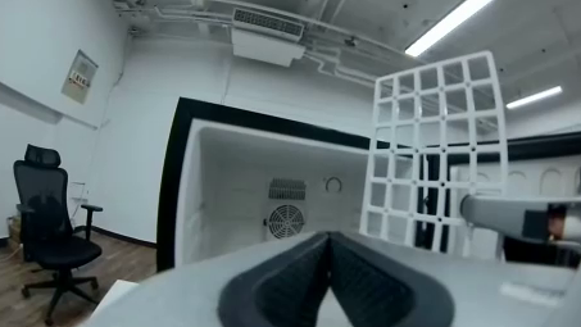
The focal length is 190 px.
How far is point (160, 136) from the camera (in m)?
2.174
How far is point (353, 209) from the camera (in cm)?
48.0
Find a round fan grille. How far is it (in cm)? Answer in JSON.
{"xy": [285, 222], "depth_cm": 40.6}
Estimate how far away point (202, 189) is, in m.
0.269
